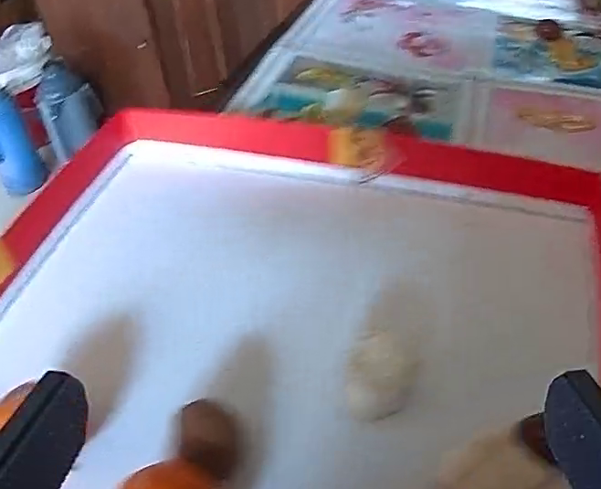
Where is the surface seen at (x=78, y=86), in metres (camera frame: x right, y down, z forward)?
(-0.640, -0.447, 1.481)

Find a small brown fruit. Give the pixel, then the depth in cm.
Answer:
(213, 439), 16.2 cm

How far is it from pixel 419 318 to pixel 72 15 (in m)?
1.566

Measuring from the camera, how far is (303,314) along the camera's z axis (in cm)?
22.2

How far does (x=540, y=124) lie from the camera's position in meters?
0.327

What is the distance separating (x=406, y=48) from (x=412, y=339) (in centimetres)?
27.6

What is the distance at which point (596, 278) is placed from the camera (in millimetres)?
218

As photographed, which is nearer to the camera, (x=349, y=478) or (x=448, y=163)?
(x=349, y=478)

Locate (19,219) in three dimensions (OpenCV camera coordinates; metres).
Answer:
(-0.131, -0.010, 0.240)

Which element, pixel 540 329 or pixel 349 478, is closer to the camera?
pixel 349 478

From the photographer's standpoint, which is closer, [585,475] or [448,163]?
[585,475]

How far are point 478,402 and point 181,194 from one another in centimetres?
17.6

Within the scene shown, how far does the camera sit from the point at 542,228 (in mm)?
247

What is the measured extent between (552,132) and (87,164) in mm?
273

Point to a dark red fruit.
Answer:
(532, 434)

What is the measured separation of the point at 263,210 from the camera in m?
0.268

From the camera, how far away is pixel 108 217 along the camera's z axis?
0.273 metres

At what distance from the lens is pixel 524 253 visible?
23.7cm

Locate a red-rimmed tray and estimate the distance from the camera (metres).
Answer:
(500, 167), 0.250 metres

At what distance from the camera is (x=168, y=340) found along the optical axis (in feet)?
0.711
